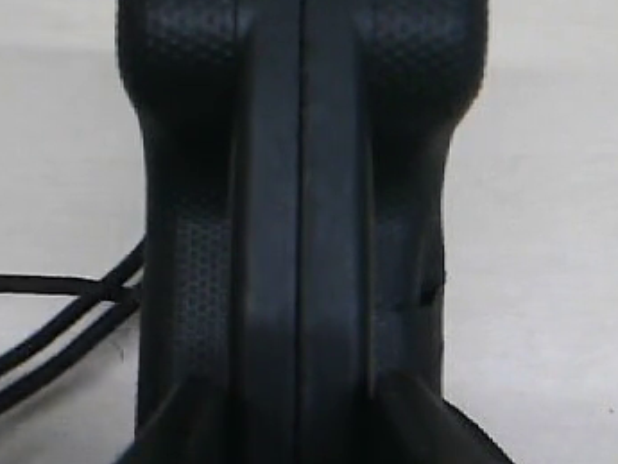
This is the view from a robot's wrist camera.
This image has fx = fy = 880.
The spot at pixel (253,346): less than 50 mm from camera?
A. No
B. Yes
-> A
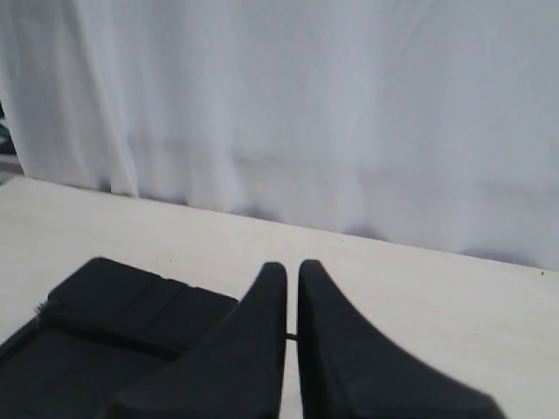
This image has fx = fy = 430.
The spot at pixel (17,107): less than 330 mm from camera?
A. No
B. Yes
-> A
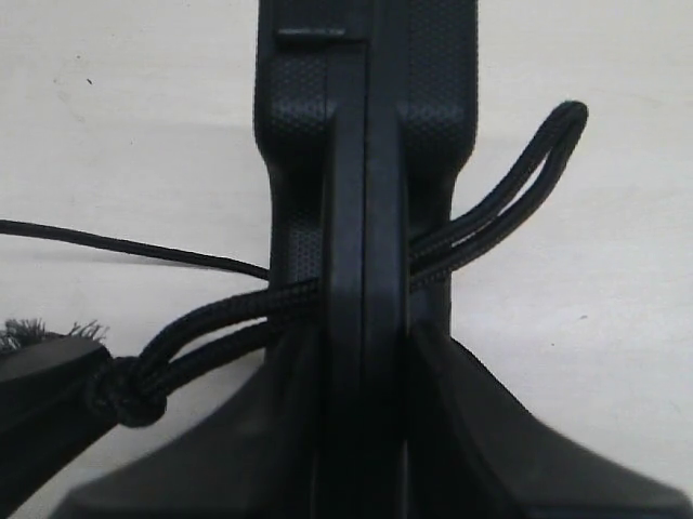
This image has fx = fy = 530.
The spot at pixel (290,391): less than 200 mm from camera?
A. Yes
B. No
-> A
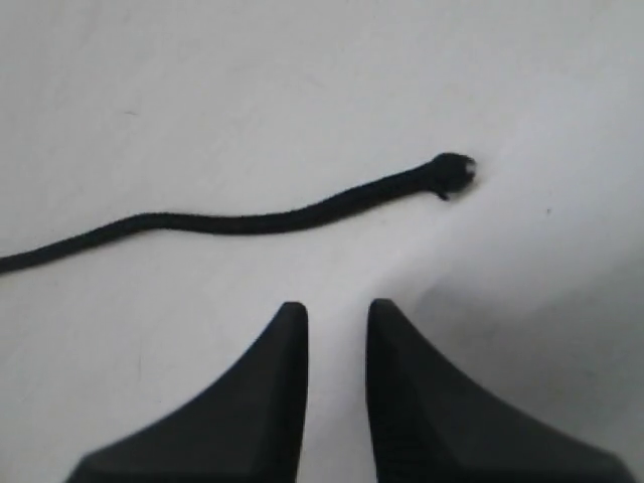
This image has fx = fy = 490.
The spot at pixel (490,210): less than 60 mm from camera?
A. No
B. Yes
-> A
